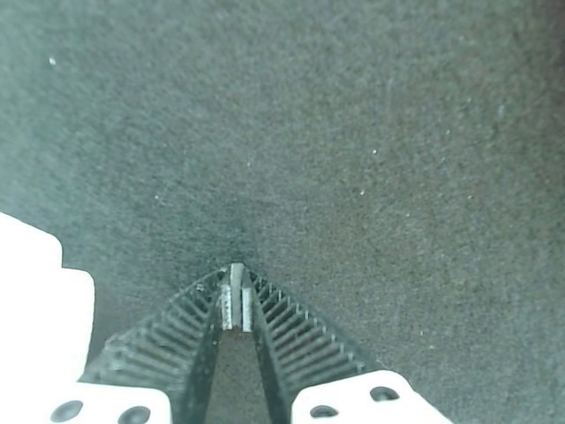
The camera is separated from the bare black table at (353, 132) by 133 millimeters.
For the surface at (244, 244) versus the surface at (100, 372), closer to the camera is the surface at (100, 372).
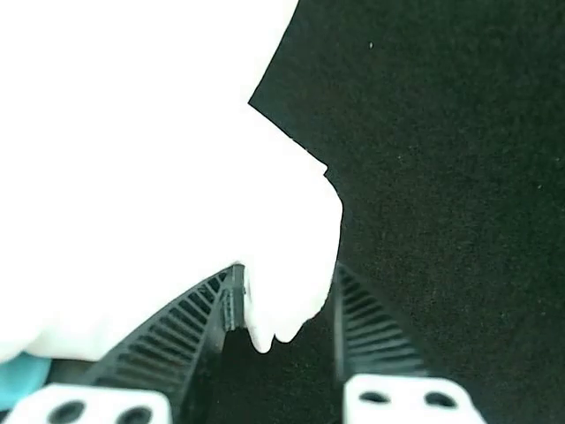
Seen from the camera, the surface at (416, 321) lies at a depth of 173 millimeters.
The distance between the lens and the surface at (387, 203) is 158 millimeters.
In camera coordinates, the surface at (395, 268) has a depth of 166 millimeters.
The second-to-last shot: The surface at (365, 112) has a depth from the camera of 131 millimeters.
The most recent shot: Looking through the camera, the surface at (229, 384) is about 190 millimeters away.
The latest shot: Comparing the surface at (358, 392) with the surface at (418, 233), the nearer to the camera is the surface at (358, 392).
